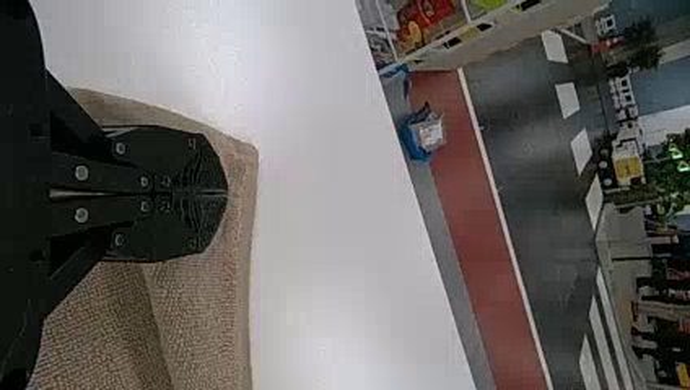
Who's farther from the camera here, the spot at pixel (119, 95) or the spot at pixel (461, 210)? the spot at pixel (461, 210)
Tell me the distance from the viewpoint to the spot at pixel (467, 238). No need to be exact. approx. 2.2 m
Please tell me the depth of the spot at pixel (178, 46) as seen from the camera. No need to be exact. approx. 0.2 m
